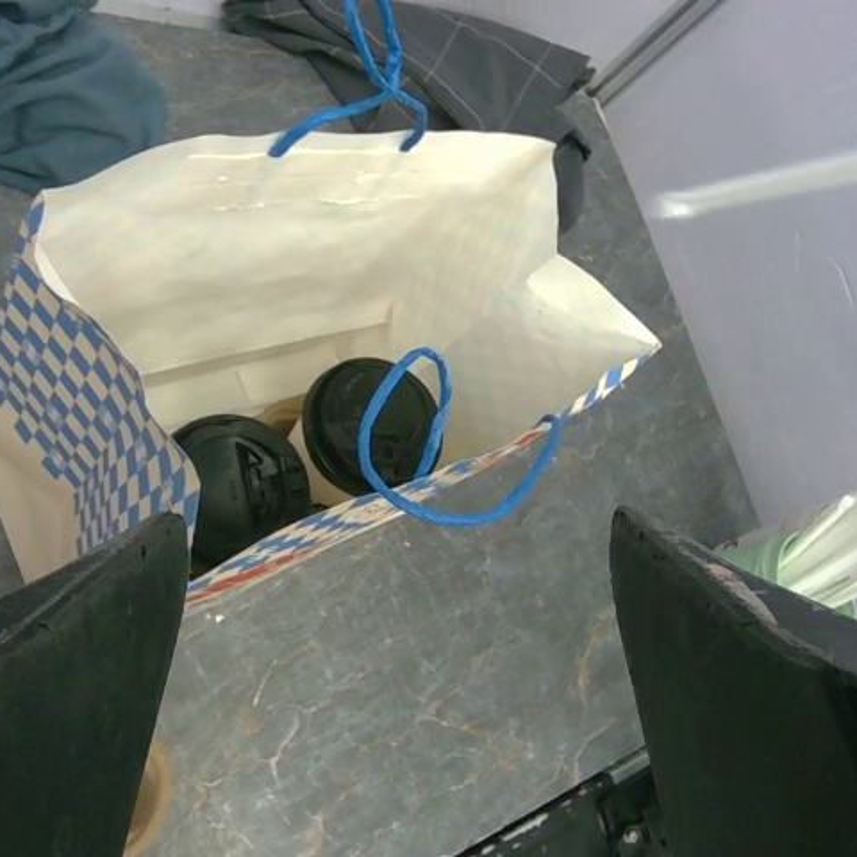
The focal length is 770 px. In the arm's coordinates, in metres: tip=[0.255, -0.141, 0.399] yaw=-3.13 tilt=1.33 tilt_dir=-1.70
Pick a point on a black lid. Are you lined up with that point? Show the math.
Black lid: at (338, 400)
Where the gripper would land, going straight down: (69, 690)
Error right in the image ≈ 0.103 m
Error up in the image ≈ 0.156 m
Image right, in the arm's axes = (cos(yaw), sin(yaw)) = (cos(-3.13), sin(-3.13)) = (-1.000, -0.012)
Image up, in the arm's axes = (-sin(yaw), cos(yaw)) = (0.012, -1.000)
Move = error right × image right + error up × image up = 0.103 × (-1.000, -0.012) + 0.156 × (0.012, -1.000) = (-0.101, -0.157) m
Target = tip + move = (0.255, -0.141) + (-0.101, -0.157) = (0.154, -0.298) m
Distance to move = √((-0.101)² + (-0.157)²) = 0.187 m
Lined up (within 0.02 m)? 0.187 ≥ 0.02, so no
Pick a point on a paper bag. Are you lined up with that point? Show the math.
Paper bag: at (232, 266)
Where the gripper would land, going straight down: (69, 690)
Error right in the image ≈ 0.024 m
Error up in the image ≈ 0.204 m
Image right, in the arm's axes = (cos(yaw), sin(yaw)) = (cos(-3.13), sin(-3.13)) = (-1.000, -0.012)
Image up, in the arm's axes = (-sin(yaw), cos(yaw)) = (0.012, -1.000)
Move = error right × image right + error up × image up = 0.024 × (-1.000, -0.012) + 0.204 × (0.012, -1.000) = (-0.022, -0.204) m
Target = tip + move = (0.255, -0.141) + (-0.022, -0.204) = (0.233, -0.345) m
Distance to move = √((-0.022)² + (-0.204)²) = 0.205 m
Lined up (within 0.02 m)? 0.205 ≥ 0.02, so no
